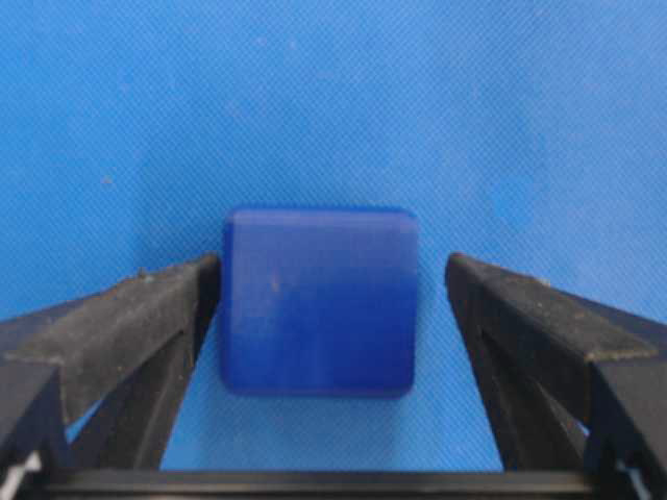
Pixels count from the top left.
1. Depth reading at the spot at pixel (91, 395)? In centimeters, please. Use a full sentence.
In camera coordinates, the spot at pixel (91, 395) has a depth of 9.9 cm.
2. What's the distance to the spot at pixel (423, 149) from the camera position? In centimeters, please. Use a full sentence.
In camera coordinates, the spot at pixel (423, 149) has a depth of 17.1 cm.
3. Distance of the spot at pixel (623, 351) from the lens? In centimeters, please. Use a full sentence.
The distance between the lens and the spot at pixel (623, 351) is 9.4 cm.
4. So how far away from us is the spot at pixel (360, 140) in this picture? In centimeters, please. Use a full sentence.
From the look of it, the spot at pixel (360, 140) is 17.1 cm from the camera.
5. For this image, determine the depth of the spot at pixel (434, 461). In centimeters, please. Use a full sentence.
From the look of it, the spot at pixel (434, 461) is 17.4 cm from the camera.
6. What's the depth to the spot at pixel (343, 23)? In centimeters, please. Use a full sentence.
The range from the camera to the spot at pixel (343, 23) is 17.0 cm.
